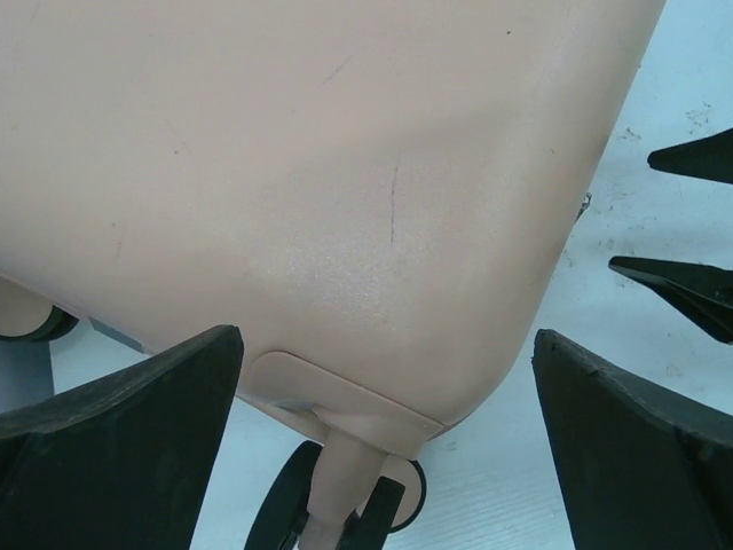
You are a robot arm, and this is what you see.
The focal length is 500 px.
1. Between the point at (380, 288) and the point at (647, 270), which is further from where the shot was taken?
The point at (647, 270).
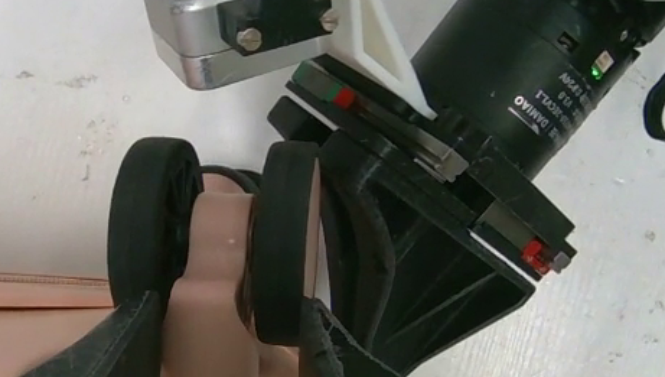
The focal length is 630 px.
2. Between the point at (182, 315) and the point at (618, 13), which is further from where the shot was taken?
The point at (618, 13).
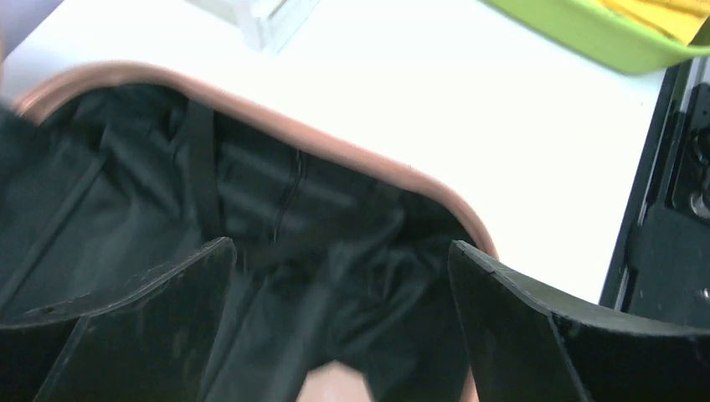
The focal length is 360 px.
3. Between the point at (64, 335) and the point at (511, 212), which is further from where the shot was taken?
The point at (511, 212).
